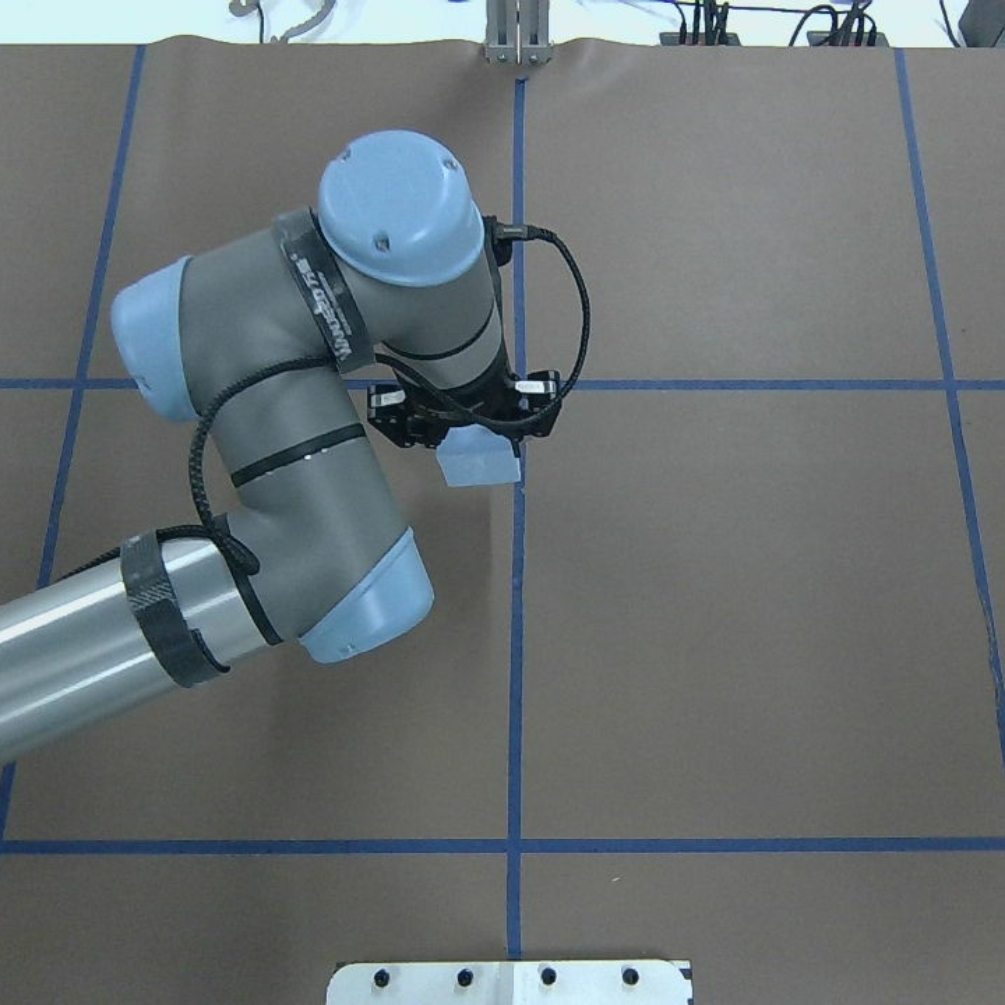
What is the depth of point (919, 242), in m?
0.96
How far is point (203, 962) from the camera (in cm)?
72.7
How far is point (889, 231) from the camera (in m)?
0.97
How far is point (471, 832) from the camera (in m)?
0.76
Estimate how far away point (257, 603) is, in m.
0.49
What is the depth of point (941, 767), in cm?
78.4
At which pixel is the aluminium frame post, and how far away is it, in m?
(517, 31), 0.992 m
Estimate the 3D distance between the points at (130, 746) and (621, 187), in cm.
68.4
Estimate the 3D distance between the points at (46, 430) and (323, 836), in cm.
44.1
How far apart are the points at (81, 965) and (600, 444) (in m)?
0.58
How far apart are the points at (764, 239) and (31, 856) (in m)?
0.84
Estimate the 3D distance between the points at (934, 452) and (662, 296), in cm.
28.9
